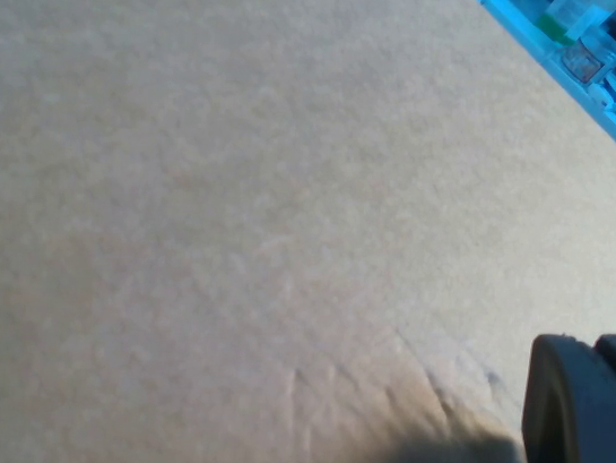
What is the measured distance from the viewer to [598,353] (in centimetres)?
10.5

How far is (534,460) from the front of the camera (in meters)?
0.110

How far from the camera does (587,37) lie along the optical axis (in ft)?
4.569

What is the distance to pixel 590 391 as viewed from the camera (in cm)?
9.2

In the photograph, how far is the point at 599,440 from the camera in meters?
0.080

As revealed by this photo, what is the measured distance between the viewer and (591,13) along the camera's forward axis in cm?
134.8

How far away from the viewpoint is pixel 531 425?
113 mm

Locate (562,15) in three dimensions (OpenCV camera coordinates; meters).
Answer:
(0.504, -0.428, 1.366)

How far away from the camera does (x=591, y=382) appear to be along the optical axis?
3.73 inches

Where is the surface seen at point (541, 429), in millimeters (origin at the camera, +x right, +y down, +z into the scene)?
(36, 31, 106)

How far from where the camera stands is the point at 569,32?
136.5 centimetres
